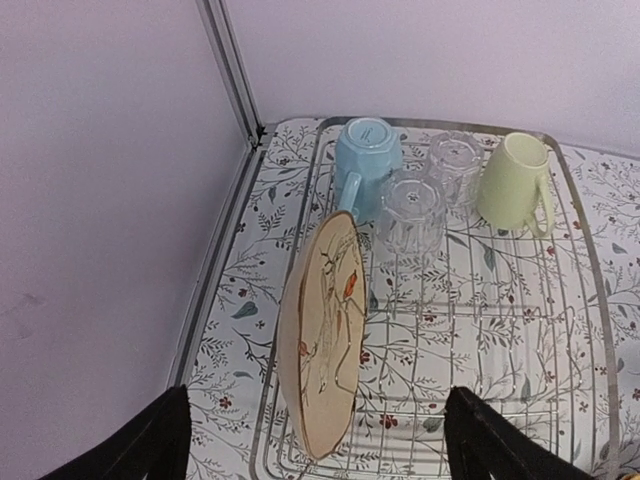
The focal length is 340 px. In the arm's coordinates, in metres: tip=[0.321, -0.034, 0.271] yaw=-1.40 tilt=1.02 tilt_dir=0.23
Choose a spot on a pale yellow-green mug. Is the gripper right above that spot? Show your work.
Pale yellow-green mug: at (514, 180)
Where the gripper would land: (343, 422)
Offset right in the picture ≈ 0.199 m
Offset up in the picture ≈ 0.218 m
Picture right, in the arm's axes = (cos(yaw), sin(yaw)) = (cos(-1.40), sin(-1.40)) = (0.170, -0.985)
Picture up, in the arm's axes = (-sin(yaw), cos(yaw)) = (0.985, 0.170)
Move = offset right × picture right + offset up × picture up = 0.199 × (0.170, -0.985) + 0.218 × (0.985, 0.170) = (0.249, -0.159) m
Target = tip + move = (0.321, -0.034) + (0.249, -0.159) = (0.570, -0.193) m
Distance to move = √(0.249² + (-0.159)²) = 0.295 m
Lined up (within 0.02 m)? 0.295 ≥ 0.02, so no
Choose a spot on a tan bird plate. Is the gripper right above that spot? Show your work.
Tan bird plate: at (323, 305)
Where the gripper would land: (343, 422)
Offset right in the picture ≈ -0.012 m
Offset up in the picture ≈ 0.091 m
Picture right, in the arm's axes = (cos(yaw), sin(yaw)) = (cos(-1.40), sin(-1.40)) = (0.170, -0.985)
Picture up, in the arm's axes = (-sin(yaw), cos(yaw)) = (0.985, 0.170)
Move = offset right × picture right + offset up × picture up = -0.012 × (0.170, -0.985) + 0.091 × (0.985, 0.170) = (0.088, 0.027) m
Target = tip + move = (0.321, -0.034) + (0.088, 0.027) = (0.409, -0.007) m
Distance to move = √(0.088² + 0.027²) = 0.092 m
Lined up (within 0.02 m)? 0.092 ≥ 0.02, so no
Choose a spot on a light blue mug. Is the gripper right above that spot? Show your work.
Light blue mug: at (367, 147)
Where the gripper would land: (343, 422)
Offset right in the picture ≈ 0.038 m
Offset up in the picture ≈ 0.247 m
Picture right, in the arm's axes = (cos(yaw), sin(yaw)) = (cos(-1.40), sin(-1.40)) = (0.170, -0.985)
Picture up, in the arm's axes = (-sin(yaw), cos(yaw)) = (0.985, 0.170)
Move = offset right × picture right + offset up × picture up = 0.038 × (0.170, -0.985) + 0.247 × (0.985, 0.170) = (0.250, 0.005) m
Target = tip + move = (0.321, -0.034) + (0.250, 0.005) = (0.571, -0.029) m
Distance to move = √(0.250² + 0.005²) = 0.250 m
Lined up (within 0.02 m)? 0.250 ≥ 0.02, so no
